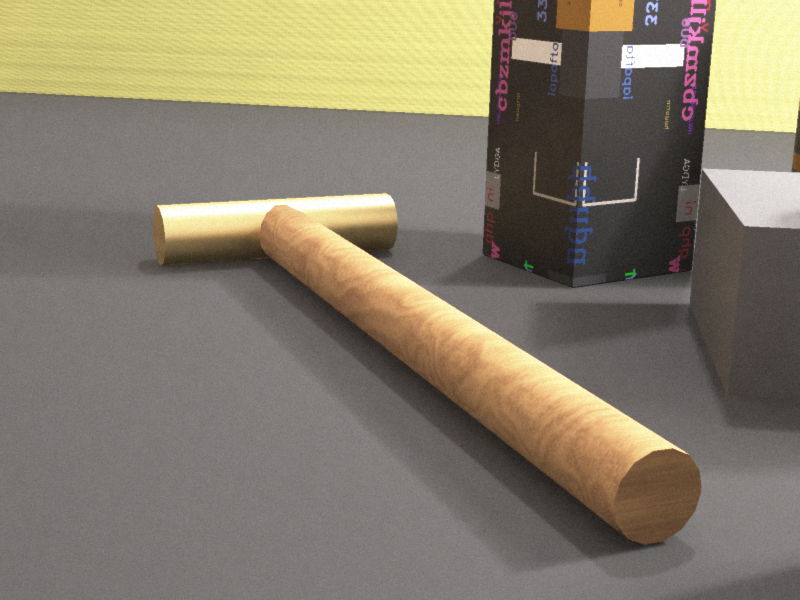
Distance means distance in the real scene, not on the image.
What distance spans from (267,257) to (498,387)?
0.795 ft

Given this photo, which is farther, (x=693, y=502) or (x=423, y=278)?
(x=423, y=278)

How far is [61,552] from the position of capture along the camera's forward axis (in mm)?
289

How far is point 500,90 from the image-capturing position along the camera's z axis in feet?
1.838

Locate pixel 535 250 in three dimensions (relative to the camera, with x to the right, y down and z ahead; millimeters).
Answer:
(61, -22, 552)

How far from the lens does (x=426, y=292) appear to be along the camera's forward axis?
0.425 metres

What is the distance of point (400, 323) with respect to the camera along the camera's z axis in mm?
411

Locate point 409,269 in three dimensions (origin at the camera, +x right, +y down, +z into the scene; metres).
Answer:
(0.004, -0.014, 0.558)

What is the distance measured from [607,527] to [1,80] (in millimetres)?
1019

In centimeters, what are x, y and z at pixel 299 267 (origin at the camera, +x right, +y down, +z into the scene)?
(-4.1, -1.3, 50.5)

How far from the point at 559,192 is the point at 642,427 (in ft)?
0.776

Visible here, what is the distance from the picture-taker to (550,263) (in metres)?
0.544

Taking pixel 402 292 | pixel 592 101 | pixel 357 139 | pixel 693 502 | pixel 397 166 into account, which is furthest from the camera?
pixel 357 139

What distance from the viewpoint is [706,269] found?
470 millimetres

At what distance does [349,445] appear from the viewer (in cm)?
35.7

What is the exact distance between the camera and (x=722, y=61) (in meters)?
1.047

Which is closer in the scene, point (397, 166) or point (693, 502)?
point (693, 502)

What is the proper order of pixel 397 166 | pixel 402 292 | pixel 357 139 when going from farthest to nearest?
pixel 357 139, pixel 397 166, pixel 402 292

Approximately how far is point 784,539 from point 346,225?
30.6 cm

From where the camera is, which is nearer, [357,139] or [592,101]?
[592,101]

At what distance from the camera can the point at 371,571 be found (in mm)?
284

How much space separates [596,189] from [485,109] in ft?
1.925

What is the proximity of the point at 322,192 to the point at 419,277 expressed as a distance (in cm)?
20.2
